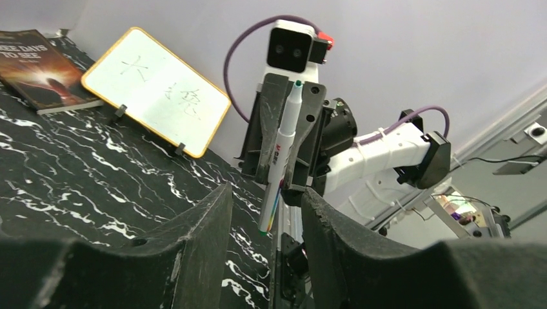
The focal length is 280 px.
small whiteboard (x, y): <155, 90>
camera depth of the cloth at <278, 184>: cloth not visible
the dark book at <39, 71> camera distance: 52.8 cm
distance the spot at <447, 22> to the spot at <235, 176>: 66.5 cm
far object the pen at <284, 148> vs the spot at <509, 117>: the spot at <509, 117>
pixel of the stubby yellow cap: not found
